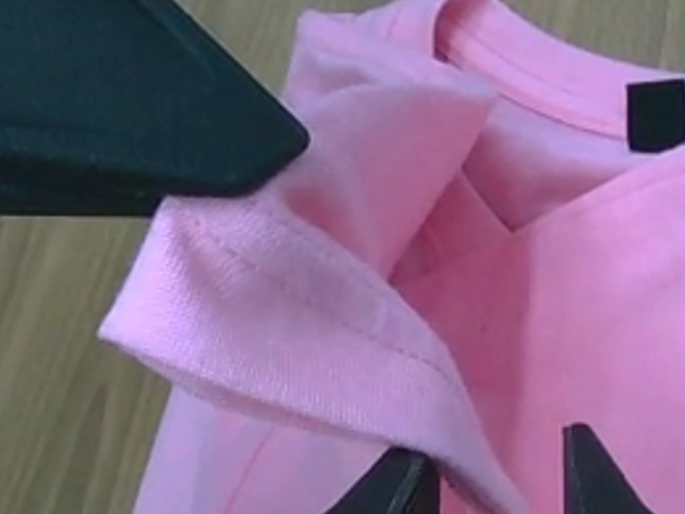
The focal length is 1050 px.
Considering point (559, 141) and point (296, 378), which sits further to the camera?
point (559, 141)

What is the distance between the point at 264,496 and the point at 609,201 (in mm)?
111

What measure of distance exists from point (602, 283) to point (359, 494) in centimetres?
14.0

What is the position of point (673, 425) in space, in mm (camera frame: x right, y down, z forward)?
(73, 37, 222)

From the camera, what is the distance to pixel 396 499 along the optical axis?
0.381 ft

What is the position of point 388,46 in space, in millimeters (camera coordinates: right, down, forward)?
(13, -59, 296)

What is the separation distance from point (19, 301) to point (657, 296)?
0.202m

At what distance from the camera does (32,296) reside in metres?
0.341

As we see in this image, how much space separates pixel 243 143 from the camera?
122 mm

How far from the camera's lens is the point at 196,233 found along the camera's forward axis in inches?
4.83

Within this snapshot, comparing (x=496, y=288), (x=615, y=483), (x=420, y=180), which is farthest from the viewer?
(x=496, y=288)

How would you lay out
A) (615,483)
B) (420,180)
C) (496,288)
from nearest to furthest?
(615,483)
(420,180)
(496,288)

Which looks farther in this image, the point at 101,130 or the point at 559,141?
the point at 559,141

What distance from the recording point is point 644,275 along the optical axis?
0.783 ft

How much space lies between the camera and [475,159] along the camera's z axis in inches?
10.89

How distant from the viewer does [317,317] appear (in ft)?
0.433

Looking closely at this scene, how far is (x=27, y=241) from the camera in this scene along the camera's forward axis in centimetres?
35.3

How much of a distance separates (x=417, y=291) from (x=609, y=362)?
0.057 metres

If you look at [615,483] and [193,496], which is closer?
[615,483]

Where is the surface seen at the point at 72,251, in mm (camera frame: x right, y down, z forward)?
(-82, -1, 342)

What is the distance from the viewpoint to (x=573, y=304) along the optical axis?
245mm

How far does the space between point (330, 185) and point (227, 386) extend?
36 millimetres
